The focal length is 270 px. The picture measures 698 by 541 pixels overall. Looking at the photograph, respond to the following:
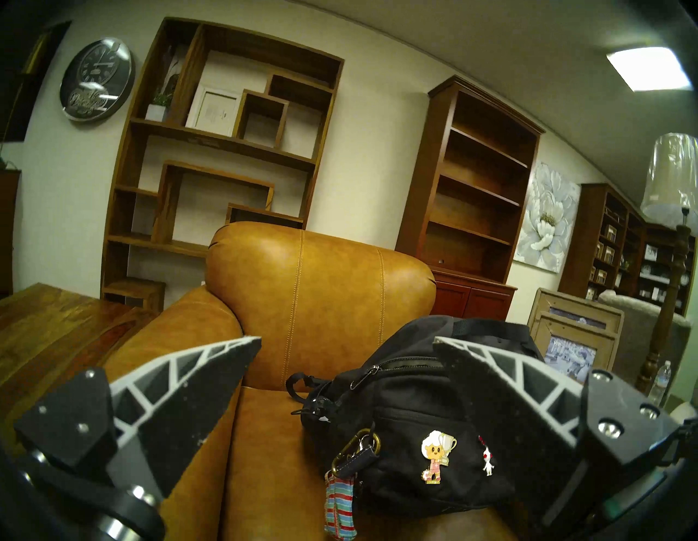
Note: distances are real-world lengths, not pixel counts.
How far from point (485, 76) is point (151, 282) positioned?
291.4 centimetres

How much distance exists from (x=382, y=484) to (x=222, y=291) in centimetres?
70.3

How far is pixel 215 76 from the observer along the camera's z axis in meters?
1.482

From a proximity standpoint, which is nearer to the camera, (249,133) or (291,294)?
(291,294)

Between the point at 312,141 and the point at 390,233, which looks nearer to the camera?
the point at 312,141

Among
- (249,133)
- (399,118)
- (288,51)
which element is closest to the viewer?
(288,51)

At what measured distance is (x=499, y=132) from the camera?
79.19 inches

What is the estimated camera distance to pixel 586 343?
29.45 inches

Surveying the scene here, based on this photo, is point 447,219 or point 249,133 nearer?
point 249,133

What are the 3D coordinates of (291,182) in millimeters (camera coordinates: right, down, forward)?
(-372, -584, 1753)

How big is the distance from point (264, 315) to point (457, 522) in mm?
656

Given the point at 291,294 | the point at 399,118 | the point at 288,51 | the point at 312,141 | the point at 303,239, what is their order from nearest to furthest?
1. the point at 291,294
2. the point at 303,239
3. the point at 288,51
4. the point at 312,141
5. the point at 399,118

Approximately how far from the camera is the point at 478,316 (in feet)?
6.213

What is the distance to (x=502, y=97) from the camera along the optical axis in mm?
2056

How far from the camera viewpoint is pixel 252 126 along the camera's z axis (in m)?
1.611

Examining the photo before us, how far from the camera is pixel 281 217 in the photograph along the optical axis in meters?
1.528

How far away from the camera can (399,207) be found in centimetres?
200.8

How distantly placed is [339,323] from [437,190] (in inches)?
64.54

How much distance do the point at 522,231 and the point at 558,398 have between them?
2.836m

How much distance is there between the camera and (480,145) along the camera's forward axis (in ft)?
5.966

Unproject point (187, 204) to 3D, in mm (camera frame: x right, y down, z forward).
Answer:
(-1024, -415, 1608)

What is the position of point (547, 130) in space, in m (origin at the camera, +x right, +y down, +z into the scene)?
(1.972, -1.358, 2.264)

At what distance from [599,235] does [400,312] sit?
2.929m
